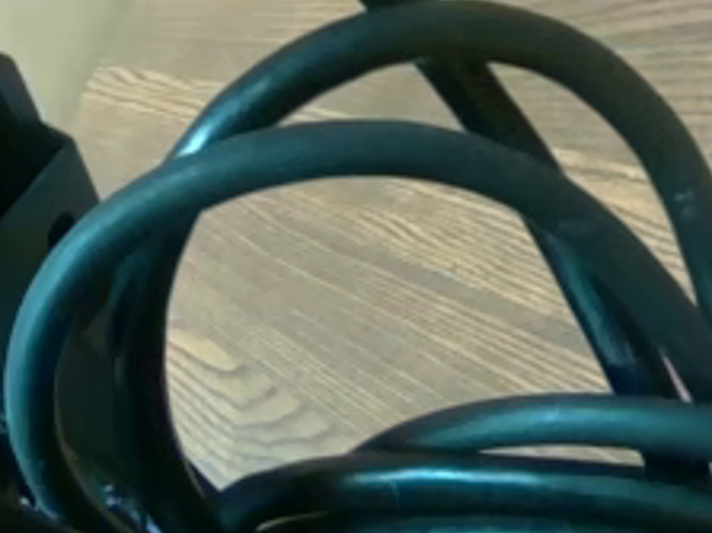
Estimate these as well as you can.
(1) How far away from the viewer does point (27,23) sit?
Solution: 94.1 centimetres.
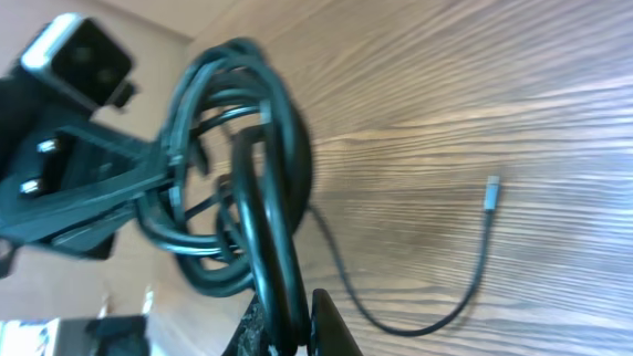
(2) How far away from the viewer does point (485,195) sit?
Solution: 31.2 centimetres.
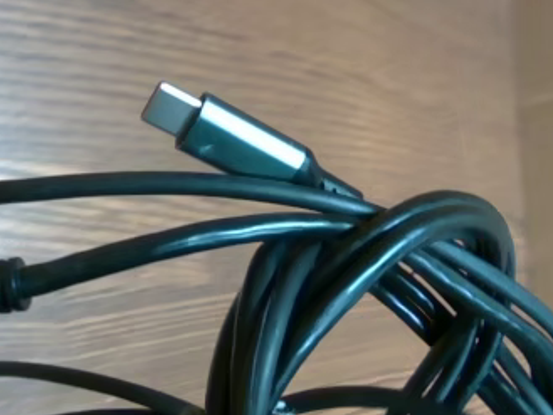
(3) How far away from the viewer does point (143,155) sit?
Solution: 36.1 centimetres.
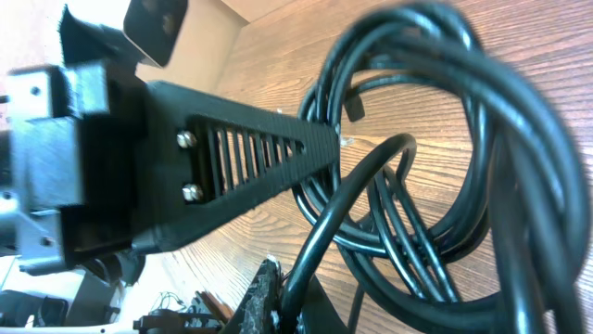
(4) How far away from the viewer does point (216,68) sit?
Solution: 100.5 centimetres.
